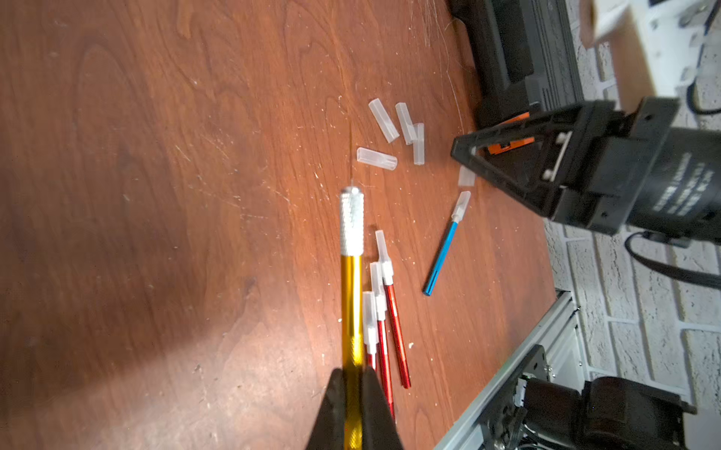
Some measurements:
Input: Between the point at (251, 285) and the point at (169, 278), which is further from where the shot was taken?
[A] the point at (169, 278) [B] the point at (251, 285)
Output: [B]
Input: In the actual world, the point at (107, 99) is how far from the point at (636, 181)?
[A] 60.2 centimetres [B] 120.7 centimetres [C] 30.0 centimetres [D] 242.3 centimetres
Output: [C]
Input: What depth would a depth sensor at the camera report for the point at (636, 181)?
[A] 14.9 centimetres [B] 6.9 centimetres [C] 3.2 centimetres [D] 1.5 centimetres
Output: [A]
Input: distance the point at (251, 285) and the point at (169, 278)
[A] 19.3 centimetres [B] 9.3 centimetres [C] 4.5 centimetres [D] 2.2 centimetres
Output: [C]
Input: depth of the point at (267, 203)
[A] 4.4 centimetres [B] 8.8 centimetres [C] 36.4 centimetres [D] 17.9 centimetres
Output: [D]
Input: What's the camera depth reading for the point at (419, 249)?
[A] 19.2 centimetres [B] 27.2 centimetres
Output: [B]
